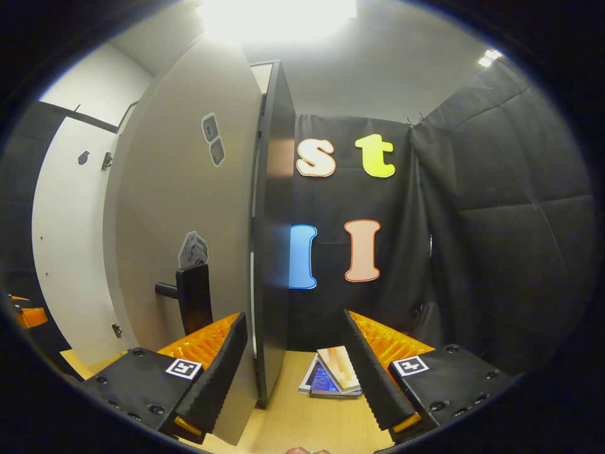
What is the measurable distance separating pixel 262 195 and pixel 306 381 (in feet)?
2.251

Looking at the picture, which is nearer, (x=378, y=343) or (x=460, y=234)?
(x=378, y=343)

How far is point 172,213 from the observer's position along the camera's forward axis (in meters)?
0.128

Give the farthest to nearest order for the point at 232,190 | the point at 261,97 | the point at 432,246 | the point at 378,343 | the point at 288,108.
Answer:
the point at 432,246, the point at 288,108, the point at 261,97, the point at 232,190, the point at 378,343

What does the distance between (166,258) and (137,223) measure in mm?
40

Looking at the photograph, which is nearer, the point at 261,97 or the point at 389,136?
the point at 261,97

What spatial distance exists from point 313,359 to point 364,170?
979mm

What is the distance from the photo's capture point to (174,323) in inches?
4.62

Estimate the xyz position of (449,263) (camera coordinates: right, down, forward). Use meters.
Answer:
(0.575, 0.154, 0.613)

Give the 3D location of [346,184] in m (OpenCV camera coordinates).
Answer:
(0.195, -0.214, 0.853)

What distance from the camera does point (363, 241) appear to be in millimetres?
836

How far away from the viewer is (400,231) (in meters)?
0.837

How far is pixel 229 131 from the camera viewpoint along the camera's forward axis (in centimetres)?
20.5

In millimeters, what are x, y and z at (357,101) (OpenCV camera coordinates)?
(324, -825, 913)

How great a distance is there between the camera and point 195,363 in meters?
0.057

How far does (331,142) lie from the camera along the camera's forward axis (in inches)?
34.57

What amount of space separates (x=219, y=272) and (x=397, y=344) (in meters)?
0.189

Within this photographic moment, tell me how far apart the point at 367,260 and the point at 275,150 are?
0.675 meters

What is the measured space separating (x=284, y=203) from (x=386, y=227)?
566mm

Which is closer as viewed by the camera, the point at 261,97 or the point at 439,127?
the point at 261,97

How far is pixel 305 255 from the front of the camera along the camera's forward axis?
2.551ft

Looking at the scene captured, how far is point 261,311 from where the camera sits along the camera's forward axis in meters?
0.297

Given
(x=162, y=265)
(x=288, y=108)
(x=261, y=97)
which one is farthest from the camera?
(x=288, y=108)
